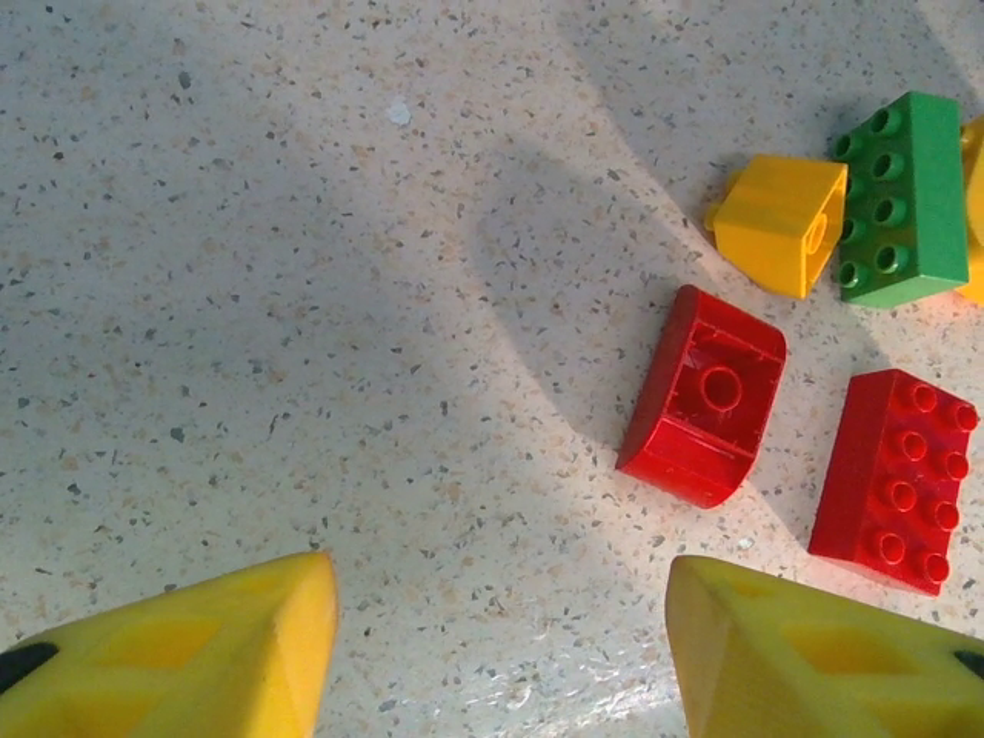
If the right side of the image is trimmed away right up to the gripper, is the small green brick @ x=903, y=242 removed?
yes
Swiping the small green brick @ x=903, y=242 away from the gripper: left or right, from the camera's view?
right
